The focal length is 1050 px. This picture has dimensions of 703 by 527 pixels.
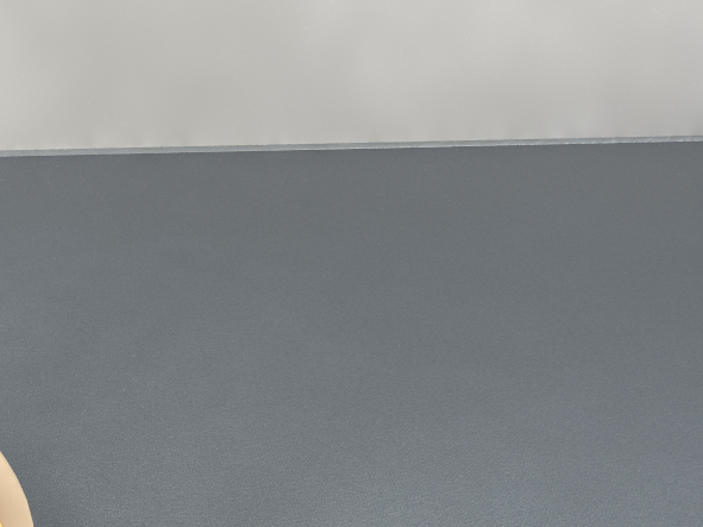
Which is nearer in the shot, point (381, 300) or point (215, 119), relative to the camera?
point (381, 300)

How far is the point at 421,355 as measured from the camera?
4.74 meters

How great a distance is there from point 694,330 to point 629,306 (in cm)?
32

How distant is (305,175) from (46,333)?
7.61 ft

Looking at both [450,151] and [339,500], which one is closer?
[339,500]

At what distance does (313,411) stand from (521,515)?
36.8 inches

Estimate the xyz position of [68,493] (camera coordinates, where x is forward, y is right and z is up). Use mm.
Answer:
(3700, -1010, -821)

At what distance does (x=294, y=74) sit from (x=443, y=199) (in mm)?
1259

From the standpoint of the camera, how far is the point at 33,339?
15.0 ft

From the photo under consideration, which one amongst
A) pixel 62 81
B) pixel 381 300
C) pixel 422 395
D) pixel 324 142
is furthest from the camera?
pixel 324 142

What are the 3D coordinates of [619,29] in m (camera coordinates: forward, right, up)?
(7.07, 1.74, 1.53)

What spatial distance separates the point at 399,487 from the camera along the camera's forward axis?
3.91 metres

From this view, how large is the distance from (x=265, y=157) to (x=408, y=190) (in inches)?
38.2

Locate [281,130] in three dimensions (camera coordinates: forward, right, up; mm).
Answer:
(6814, -456, 862)

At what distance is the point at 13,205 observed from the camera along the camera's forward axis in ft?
19.0

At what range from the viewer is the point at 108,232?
558 centimetres

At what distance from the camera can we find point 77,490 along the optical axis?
3.72m

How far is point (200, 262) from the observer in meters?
5.36

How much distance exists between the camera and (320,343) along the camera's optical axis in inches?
187

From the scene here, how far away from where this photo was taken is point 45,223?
5623 millimetres

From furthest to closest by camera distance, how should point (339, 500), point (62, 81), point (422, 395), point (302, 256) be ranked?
point (62, 81), point (302, 256), point (422, 395), point (339, 500)

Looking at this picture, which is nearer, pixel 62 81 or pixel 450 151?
pixel 62 81

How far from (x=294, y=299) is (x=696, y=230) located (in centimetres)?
252
